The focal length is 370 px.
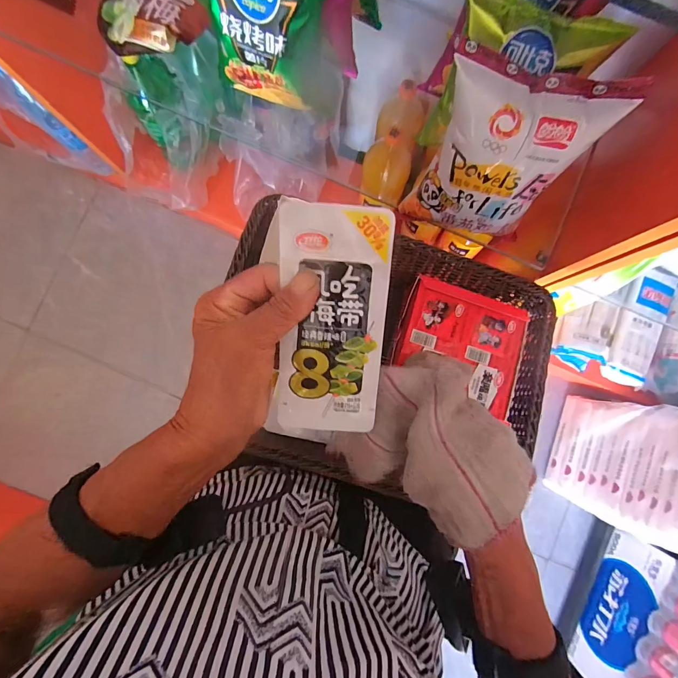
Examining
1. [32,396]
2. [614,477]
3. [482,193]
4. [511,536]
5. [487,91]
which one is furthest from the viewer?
[32,396]

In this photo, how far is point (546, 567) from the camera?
952 millimetres

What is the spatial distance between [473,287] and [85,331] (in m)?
1.018

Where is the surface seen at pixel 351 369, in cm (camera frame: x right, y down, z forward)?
(0.9, 2.1, 25.4)

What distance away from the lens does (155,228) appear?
1.033 m

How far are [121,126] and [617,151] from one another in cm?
82.2

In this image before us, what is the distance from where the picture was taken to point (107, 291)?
1.025 m

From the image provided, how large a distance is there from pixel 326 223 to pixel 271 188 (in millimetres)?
759

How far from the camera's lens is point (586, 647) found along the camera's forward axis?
85.1 cm

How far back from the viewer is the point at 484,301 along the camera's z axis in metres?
0.449

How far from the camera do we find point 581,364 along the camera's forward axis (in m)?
0.878

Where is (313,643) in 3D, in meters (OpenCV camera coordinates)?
(-0.016, 0.193, 0.235)

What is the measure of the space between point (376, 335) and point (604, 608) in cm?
104.1

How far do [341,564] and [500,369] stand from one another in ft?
0.887

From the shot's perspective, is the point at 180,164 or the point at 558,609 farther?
the point at 558,609

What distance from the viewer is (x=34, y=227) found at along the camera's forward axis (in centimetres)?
106.3

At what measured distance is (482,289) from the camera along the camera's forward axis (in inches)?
18.95

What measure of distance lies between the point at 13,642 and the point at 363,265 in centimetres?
32.6

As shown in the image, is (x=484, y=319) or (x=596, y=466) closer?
(x=484, y=319)

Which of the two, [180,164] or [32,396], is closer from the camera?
[180,164]

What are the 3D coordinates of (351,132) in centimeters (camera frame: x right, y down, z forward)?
(3.0, -49.5, 89.3)

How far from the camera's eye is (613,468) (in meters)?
0.828

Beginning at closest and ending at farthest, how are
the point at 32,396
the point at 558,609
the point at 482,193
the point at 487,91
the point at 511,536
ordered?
the point at 511,536 < the point at 487,91 < the point at 482,193 < the point at 558,609 < the point at 32,396
